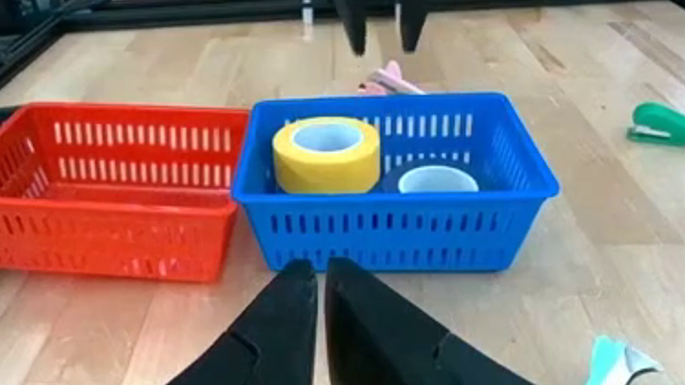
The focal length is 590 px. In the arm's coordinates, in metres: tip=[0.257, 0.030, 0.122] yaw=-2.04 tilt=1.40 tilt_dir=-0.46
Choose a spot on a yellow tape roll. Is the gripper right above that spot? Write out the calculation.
Yellow tape roll: pixel (327, 156)
Going straight down, the gripper lands: below the picture
Offset right in the picture ≈ 0.020 m
Offset up in the picture ≈ 0.205 m
Picture right, in the arm's axes = (cos(yaw), sin(yaw)) = (cos(-2.04), sin(-2.04)) = (-0.452, -0.892)
Picture up, in the arm's axes = (-sin(yaw), cos(yaw)) = (0.892, -0.452)
Move = offset right · picture right + offset up · picture up = 0.020 · (-0.452, -0.892) + 0.205 · (0.892, -0.452) = (0.174, -0.110) m
Goal = tip + move = (0.257, 0.030) + (0.174, -0.110) = (0.431, -0.080) m
Length of the move = √(0.174² + (-0.110)²) = 0.206 m
Lined up (within 0.02 m)? 0.206 ≥ 0.02, so no
